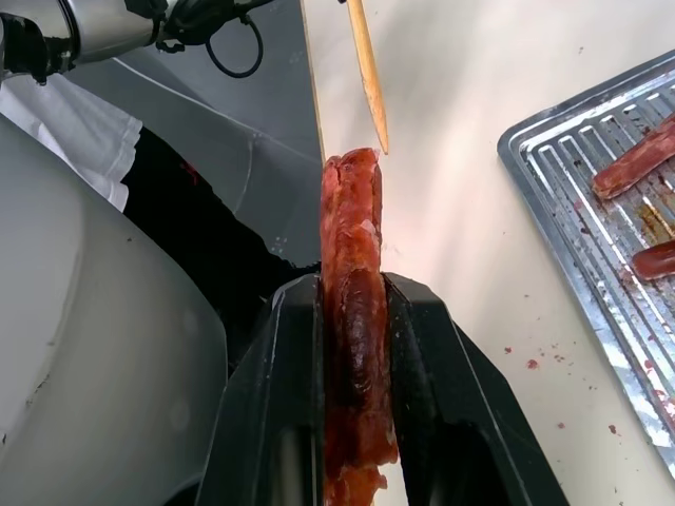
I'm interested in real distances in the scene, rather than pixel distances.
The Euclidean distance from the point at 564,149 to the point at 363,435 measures 240 mm.
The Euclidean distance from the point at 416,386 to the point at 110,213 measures 236 mm.
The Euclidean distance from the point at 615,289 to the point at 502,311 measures 59 mm.
